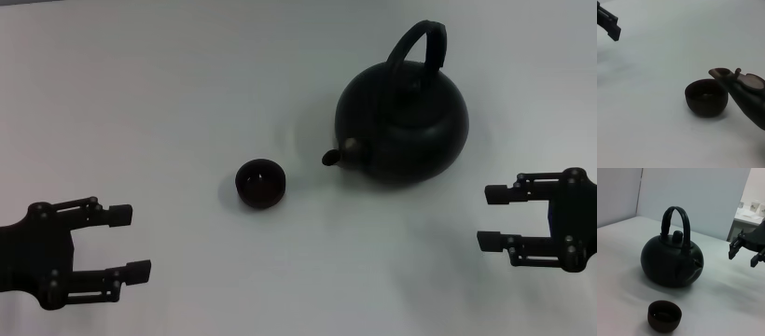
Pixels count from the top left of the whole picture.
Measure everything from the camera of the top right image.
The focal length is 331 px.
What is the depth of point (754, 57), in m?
0.508
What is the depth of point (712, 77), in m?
0.473
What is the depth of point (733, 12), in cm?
70.6
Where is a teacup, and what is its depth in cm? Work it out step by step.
Pixel: (707, 96)
Endpoints: (691, 82), (720, 113)
Size in pixels = sqrt((720 - 691)^2 + (113 - 82)^2) = 42 px
Actual size ≈ 5.4 cm
Depth = focal length * actual size / size in pixels = 331 * 5.4 / 42 = 42.6 cm
